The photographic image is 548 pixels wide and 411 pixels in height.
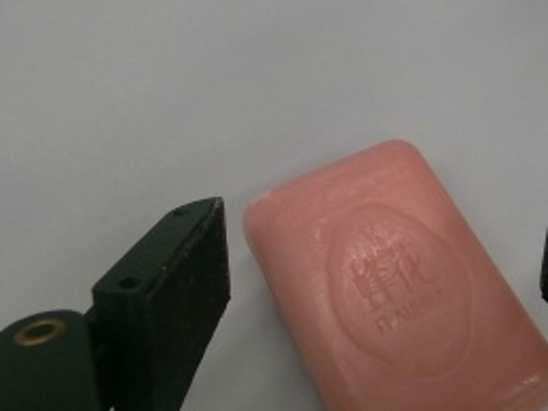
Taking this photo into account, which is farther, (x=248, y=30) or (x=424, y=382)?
(x=248, y=30)

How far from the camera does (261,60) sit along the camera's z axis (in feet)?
0.57

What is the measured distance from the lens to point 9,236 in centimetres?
15.2

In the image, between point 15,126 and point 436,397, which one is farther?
point 15,126

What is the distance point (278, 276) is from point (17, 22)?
152mm

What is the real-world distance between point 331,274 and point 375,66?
0.306ft

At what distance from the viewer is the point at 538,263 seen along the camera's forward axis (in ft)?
0.43

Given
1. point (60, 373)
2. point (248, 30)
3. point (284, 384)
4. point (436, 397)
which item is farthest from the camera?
point (248, 30)

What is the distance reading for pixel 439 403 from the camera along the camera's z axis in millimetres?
95

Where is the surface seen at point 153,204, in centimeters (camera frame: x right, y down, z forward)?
(-3.7, 0.0, 15.2)

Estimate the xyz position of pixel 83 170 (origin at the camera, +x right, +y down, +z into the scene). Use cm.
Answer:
(-6.1, -1.1, 15.9)

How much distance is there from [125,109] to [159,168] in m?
0.03

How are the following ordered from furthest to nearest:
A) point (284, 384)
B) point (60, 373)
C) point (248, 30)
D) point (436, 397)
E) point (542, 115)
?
point (248, 30) → point (542, 115) → point (284, 384) → point (436, 397) → point (60, 373)

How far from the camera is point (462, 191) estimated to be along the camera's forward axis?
0.14 metres

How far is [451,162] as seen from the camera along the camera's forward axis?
14.8cm

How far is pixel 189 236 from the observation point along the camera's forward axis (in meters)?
0.09

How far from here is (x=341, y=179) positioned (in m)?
0.12

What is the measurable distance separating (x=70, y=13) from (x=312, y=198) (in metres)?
0.14

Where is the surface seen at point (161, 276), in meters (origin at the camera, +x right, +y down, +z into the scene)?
(-0.017, 0.011, 0.073)

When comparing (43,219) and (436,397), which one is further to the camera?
(43,219)

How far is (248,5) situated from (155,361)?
154mm

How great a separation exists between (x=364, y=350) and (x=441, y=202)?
43 mm

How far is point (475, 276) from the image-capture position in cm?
10.5
